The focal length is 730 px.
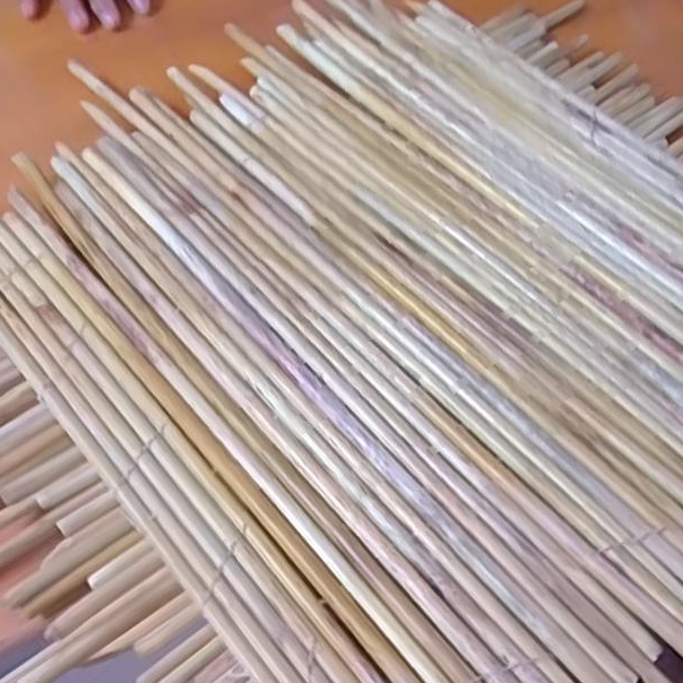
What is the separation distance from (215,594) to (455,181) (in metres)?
0.308

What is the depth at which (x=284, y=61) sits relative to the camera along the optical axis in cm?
57.8

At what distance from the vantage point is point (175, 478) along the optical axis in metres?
0.396

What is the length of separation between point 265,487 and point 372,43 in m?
0.369

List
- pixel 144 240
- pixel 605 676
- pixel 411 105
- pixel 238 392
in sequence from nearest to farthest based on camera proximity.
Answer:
pixel 605 676 → pixel 238 392 → pixel 144 240 → pixel 411 105

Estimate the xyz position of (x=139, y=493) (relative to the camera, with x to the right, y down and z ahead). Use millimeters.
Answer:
(-102, 81, 392)

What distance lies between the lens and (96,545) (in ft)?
1.272

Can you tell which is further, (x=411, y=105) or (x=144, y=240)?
(x=411, y=105)

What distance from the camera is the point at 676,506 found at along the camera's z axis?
0.358 meters

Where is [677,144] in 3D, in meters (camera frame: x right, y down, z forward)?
(0.257, -0.149, 0.544)

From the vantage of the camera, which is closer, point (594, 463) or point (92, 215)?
point (594, 463)

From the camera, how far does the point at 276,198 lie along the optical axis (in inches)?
19.95

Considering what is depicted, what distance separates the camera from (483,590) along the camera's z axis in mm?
342

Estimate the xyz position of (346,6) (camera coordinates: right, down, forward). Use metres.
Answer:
(0.009, -0.260, 0.615)

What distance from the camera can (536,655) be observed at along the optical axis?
322 mm

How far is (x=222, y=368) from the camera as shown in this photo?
430mm

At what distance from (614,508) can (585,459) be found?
32 millimetres

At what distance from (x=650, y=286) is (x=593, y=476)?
0.455ft

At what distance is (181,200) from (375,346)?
0.164 meters

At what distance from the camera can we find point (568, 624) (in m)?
0.328

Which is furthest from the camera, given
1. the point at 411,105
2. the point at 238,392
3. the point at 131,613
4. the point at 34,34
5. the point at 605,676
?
the point at 34,34

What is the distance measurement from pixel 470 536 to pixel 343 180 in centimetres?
26.6

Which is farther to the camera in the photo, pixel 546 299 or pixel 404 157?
pixel 404 157
